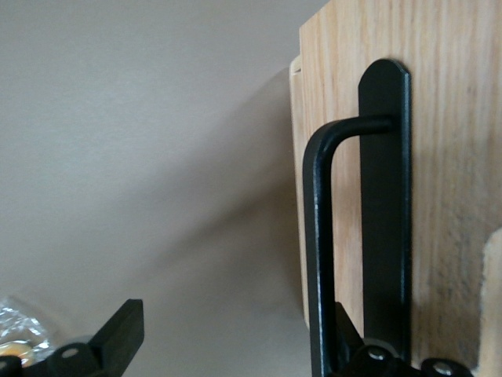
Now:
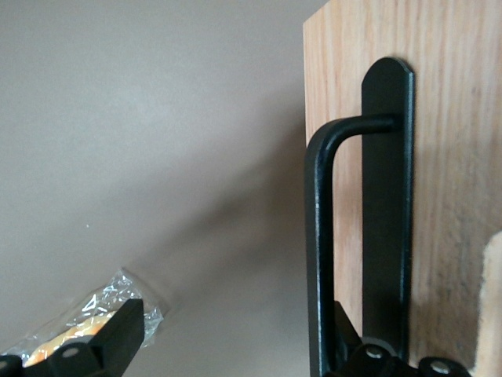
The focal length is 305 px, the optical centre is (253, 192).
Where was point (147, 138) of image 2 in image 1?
[28, 156]
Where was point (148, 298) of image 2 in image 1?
[43, 326]
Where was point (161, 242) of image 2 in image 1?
[54, 266]
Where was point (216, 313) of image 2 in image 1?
hidden
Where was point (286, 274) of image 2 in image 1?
[199, 295]
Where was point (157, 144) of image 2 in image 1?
[41, 162]
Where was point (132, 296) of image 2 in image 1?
[23, 326]
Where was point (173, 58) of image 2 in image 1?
[51, 69]
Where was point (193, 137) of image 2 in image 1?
[81, 153]
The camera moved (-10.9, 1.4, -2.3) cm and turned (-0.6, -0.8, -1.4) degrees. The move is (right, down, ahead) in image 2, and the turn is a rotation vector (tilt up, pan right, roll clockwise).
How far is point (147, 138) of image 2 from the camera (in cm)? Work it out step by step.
In image 1: (28, 156)
Lens distortion: small
With the camera's turn undone = (28, 156) rotated by (0.6, 0.8, 1.4) degrees = (35, 148)
Parallax in x = 35 − 147 = -112 px
Pixels from centre = 35 − 253 = -218 px
Depth = (focal length × move right − pixels from centre × move ahead) ÷ parallax = (305 × (-10.9) − (-218) × (-2.3)) ÷ (-112) = (-3324.5 − 501.4) ÷ (-112) = -3825.9 ÷ (-112) = 34.2 cm
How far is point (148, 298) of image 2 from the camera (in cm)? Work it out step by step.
In image 1: (43, 326)
Lens distortion: small
With the camera's turn undone = (43, 326) rotated by (0.6, 0.8, 1.4) degrees = (47, 316)
Parallax in x = 47 − 148 = -101 px
Pixels from centre = 47 − 253 = -206 px
Depth = (focal length × move right − pixels from centre × move ahead) ÷ parallax = (305 × (-10.9) − (-206) × (-2.3)) ÷ (-101) = (-3324.5 − 473.8) ÷ (-101) = -3798.3 ÷ (-101) = 37.6 cm
